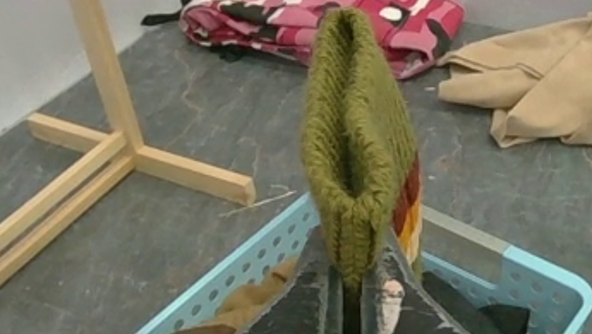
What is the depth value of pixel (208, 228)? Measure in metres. 0.642 m.
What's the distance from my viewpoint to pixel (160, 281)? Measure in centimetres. 60.2 cm.
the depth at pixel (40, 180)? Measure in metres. 0.727 m.
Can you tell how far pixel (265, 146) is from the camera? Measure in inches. 28.5 in.
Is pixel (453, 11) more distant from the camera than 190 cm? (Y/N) N.
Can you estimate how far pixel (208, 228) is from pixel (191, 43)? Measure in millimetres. 335 mm.
